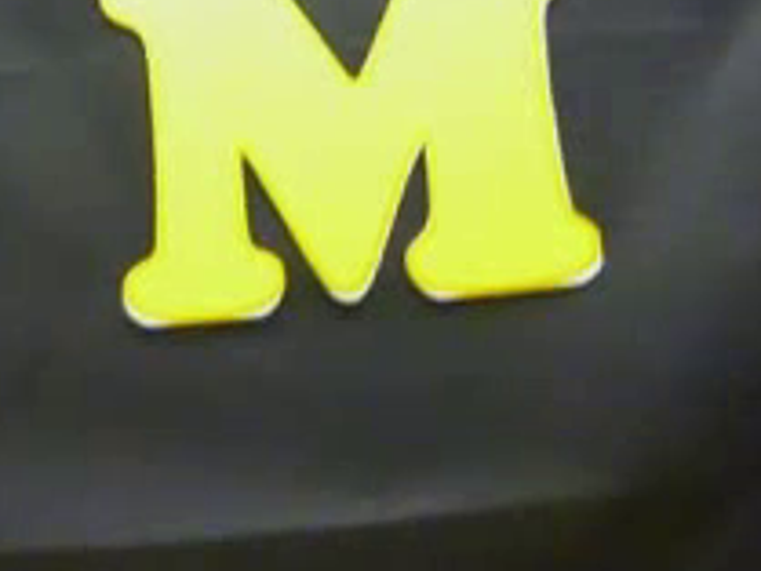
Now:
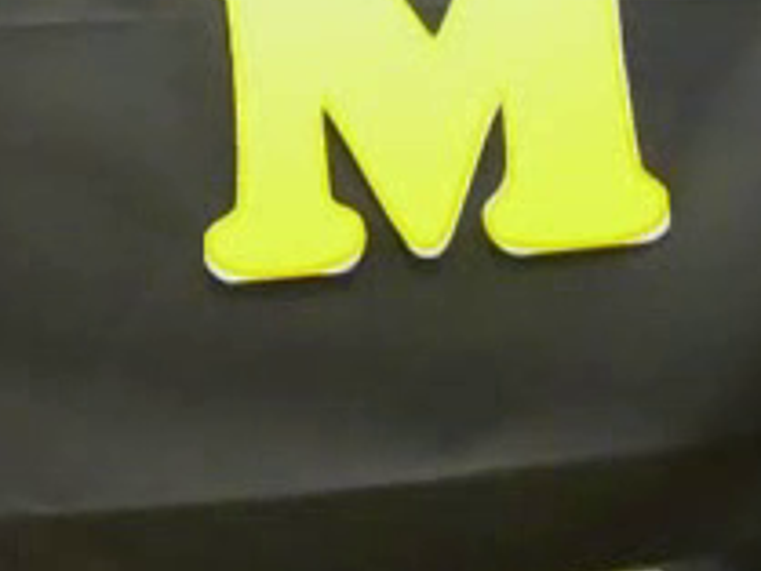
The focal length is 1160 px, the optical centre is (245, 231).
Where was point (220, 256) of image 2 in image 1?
[139, 300]
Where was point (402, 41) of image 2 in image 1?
[322, 85]
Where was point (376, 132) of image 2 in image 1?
[296, 176]
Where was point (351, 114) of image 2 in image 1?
[270, 159]
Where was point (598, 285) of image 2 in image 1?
[528, 328]
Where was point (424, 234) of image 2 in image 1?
[344, 278]
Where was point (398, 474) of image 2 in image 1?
[321, 518]
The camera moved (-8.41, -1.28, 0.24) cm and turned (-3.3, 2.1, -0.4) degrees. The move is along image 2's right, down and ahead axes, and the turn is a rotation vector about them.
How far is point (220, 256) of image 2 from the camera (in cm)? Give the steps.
In image 1: (139, 300)
Lens distortion: too large to triangulate
Depth ≈ 77.3 cm
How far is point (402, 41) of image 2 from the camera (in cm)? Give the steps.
In image 1: (322, 85)
Lens distortion: too large to triangulate
Depth ≈ 78.2 cm
